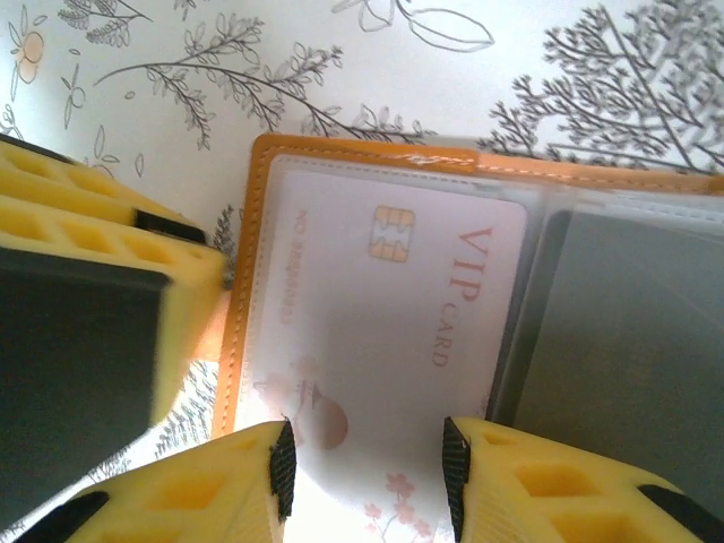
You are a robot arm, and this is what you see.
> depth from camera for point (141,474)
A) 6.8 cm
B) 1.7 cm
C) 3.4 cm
A) 6.8 cm
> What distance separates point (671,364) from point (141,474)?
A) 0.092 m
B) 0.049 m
A) 0.092 m
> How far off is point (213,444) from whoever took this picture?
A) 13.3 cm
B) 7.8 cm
B) 7.8 cm
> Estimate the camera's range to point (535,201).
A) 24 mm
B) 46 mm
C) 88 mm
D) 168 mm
C) 88 mm
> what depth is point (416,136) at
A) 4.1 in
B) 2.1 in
A) 4.1 in
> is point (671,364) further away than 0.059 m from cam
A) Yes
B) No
A) Yes
